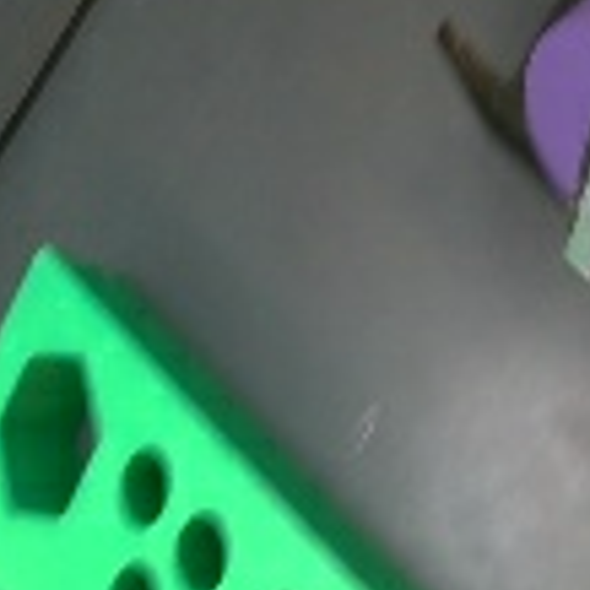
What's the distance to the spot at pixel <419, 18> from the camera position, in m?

0.363 m

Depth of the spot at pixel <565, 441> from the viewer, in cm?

31.2 cm

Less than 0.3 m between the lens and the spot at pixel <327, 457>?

no

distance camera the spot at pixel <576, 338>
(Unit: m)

0.315 m

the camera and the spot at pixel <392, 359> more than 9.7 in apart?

yes

